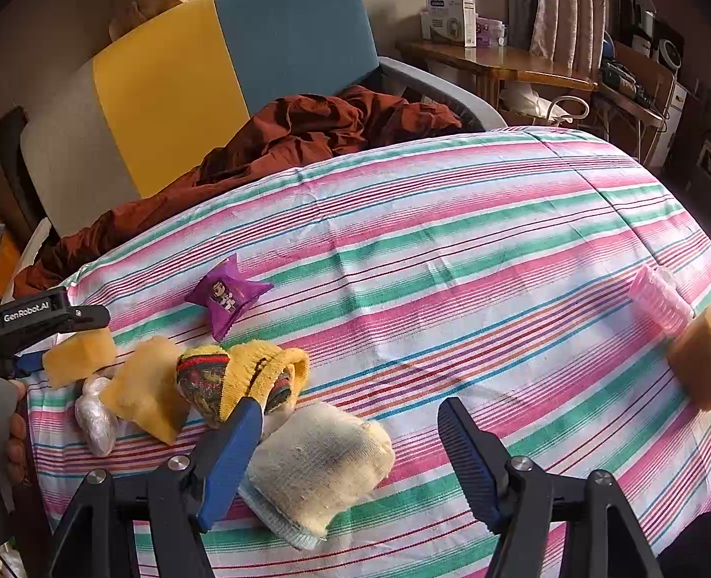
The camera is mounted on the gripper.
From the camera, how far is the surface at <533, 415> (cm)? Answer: 15.3
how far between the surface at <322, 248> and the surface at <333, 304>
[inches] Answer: 2.2
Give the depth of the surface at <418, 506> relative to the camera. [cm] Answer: 13.2
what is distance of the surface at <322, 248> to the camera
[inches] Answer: 10.0
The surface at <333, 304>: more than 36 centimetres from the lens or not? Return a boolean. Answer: false
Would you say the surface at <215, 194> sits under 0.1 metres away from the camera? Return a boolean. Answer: false
